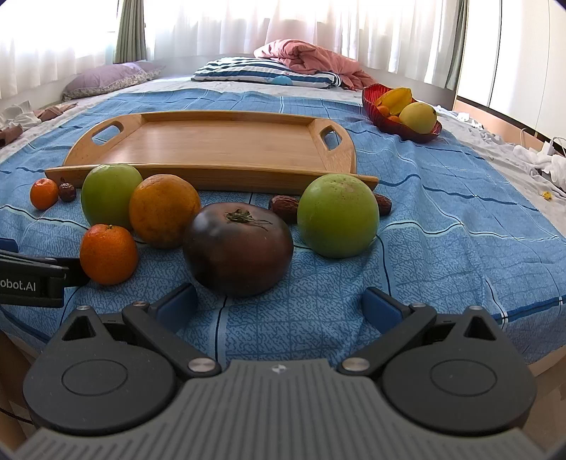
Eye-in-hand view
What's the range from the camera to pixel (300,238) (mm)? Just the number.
195

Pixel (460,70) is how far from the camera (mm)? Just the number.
1235

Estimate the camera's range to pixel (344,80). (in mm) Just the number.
1246

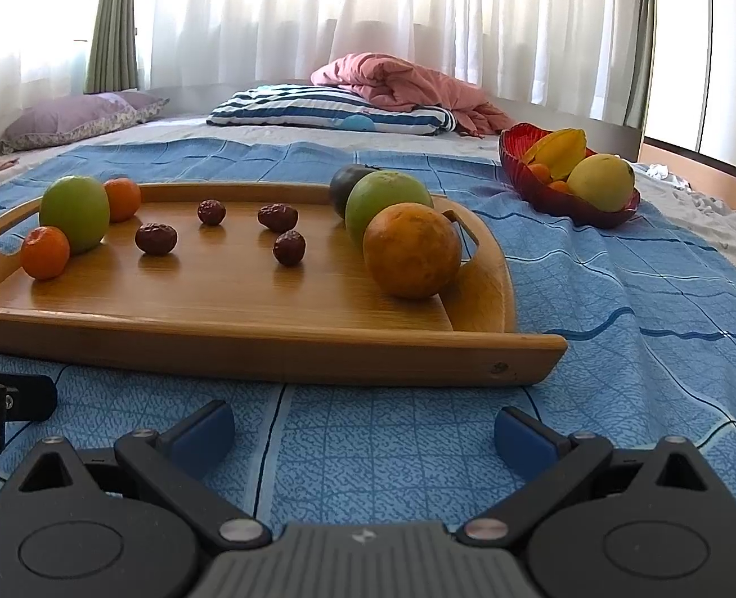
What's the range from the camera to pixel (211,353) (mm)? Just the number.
162

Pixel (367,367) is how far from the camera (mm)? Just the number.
169

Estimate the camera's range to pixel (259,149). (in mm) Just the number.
613

